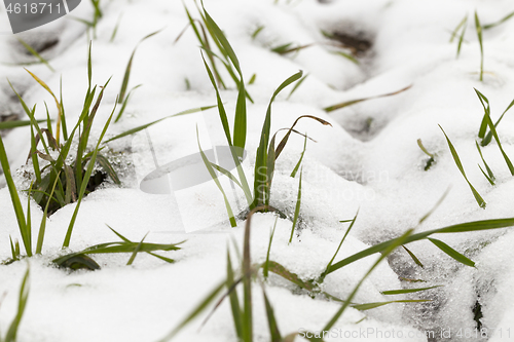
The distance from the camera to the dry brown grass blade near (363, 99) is 17 in.
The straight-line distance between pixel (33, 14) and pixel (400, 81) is 17 in.
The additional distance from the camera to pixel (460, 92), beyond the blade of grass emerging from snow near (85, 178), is 6 in.
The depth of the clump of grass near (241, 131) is 12 in.
